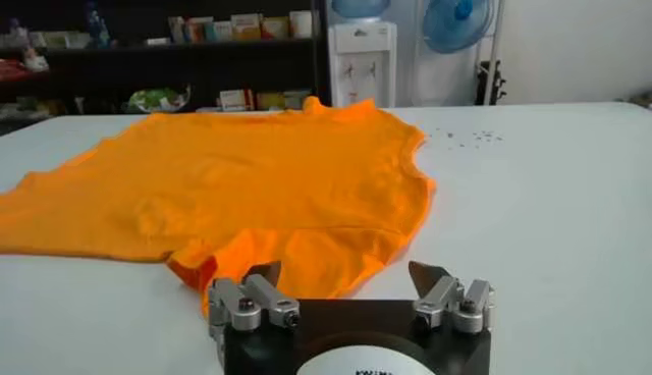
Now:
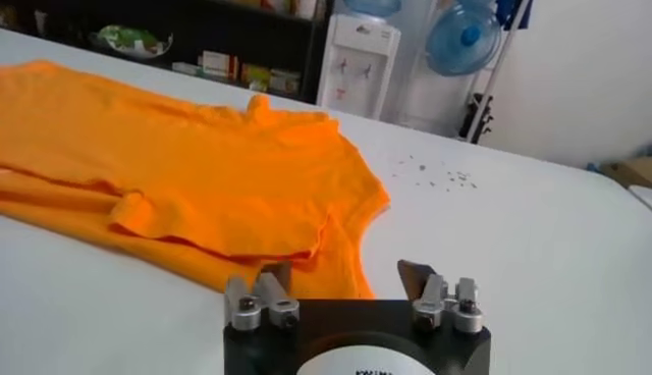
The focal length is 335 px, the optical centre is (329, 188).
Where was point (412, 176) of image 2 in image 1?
[442, 144]
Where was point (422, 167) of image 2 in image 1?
[450, 135]
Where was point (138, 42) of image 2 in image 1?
[162, 100]
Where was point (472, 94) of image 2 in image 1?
[478, 64]
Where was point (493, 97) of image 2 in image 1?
[500, 60]
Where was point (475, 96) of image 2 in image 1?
[482, 64]
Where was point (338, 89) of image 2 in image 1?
[350, 93]
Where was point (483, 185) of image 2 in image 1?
[508, 136]
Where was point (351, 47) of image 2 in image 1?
[353, 51]
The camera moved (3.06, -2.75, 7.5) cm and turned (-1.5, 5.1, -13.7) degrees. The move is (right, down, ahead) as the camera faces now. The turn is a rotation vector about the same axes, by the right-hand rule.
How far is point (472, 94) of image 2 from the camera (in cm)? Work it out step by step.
Same point in image 1: (478, 64)
Lens distortion: small
With the camera's turn undone = (478, 64) rotated by (1.5, -5.1, 13.7) degrees = (470, 93)
Disparity in x = 470 - 472 = -2 px, too small to triangulate
Depth: about 172.3 cm
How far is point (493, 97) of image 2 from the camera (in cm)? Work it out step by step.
Same point in image 1: (500, 60)
Lens distortion: small
With the camera's turn undone = (500, 60) rotated by (1.5, -5.1, 13.7) degrees = (491, 95)
Disparity in x = 491 - 493 = -2 px, too small to triangulate
Depth: about 175.0 cm
